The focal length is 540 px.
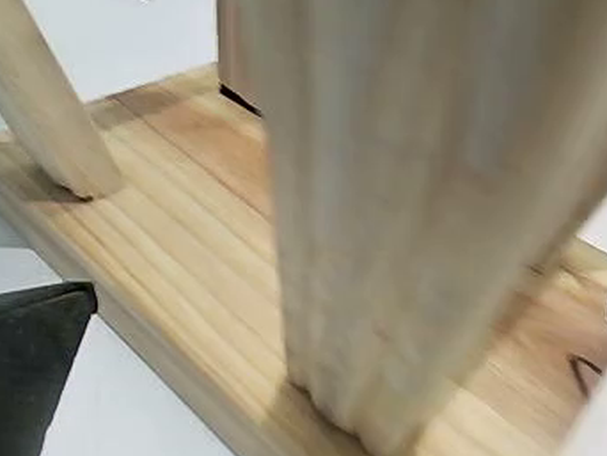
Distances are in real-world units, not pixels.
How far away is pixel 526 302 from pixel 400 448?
73 millimetres

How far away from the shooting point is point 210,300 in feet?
0.565

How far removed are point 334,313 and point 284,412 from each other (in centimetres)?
5.3

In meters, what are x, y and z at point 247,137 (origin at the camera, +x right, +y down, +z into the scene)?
(-0.025, -0.041, 0.250)

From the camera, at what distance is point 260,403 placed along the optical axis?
0.144 metres

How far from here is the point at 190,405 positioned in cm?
16.5

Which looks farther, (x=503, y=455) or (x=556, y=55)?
(x=503, y=455)

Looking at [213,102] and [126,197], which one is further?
[213,102]

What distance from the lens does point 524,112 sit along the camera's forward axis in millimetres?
56

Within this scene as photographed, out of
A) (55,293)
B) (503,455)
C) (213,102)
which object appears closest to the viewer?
(55,293)

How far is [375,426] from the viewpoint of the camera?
4.83 inches

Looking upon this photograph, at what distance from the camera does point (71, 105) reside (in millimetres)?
193

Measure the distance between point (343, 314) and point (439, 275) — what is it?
0.086ft

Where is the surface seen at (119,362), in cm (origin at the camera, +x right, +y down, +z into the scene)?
(-5.9, 4.4, 17.8)

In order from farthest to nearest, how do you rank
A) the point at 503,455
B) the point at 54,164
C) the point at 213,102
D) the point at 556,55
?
the point at 213,102 > the point at 54,164 > the point at 503,455 > the point at 556,55

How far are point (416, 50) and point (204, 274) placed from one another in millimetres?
136

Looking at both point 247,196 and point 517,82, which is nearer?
point 517,82

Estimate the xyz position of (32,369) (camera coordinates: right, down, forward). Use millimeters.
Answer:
(-41, 22, 85)

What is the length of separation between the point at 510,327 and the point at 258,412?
0.276 feet

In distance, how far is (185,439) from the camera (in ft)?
0.519

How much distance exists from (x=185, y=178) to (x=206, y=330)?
0.264 ft

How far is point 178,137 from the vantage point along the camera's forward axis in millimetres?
246

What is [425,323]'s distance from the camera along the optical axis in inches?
3.48
